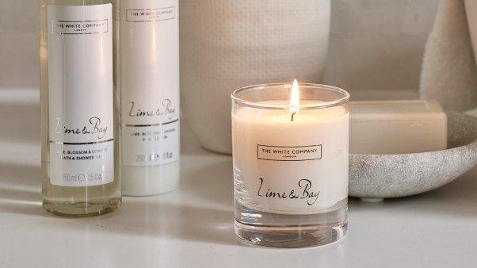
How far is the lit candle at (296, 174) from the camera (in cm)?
109.2
